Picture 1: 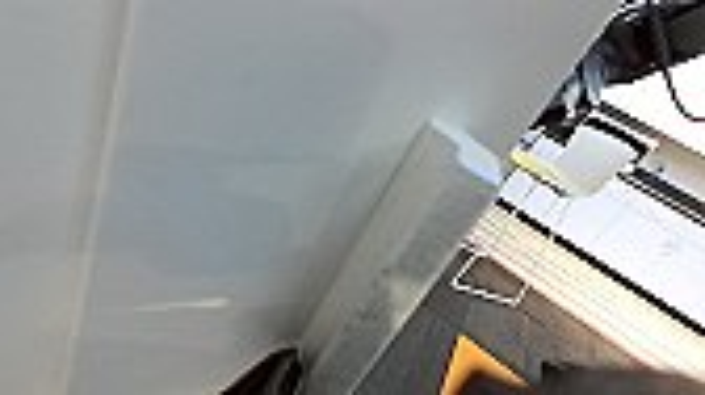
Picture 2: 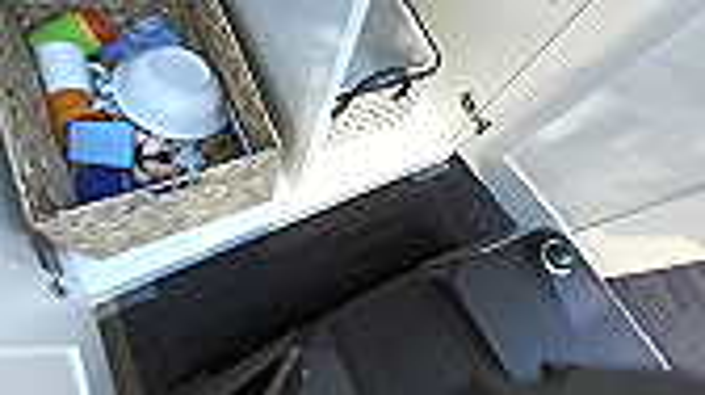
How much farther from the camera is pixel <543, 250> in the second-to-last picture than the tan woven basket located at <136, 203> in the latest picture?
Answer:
9.6 feet
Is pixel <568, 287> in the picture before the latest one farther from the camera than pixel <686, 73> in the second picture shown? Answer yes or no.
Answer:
Yes
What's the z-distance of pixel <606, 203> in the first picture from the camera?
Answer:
Approximately 12.1 feet
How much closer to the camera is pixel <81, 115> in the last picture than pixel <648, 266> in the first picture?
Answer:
9.6 feet
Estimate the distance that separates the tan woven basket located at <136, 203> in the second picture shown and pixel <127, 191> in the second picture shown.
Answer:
Approximately 0.5 feet
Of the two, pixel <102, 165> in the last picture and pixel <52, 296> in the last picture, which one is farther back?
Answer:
Pixel <102, 165> in the last picture
